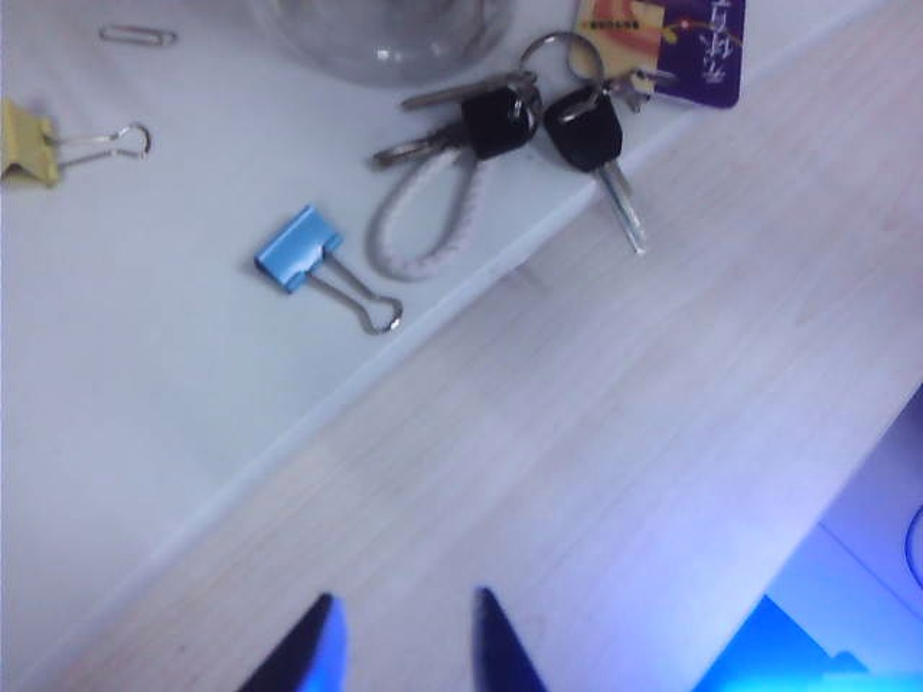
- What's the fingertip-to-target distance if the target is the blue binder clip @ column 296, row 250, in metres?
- The gap between the jaw tips and the blue binder clip @ column 296, row 250 is about 0.14 metres.
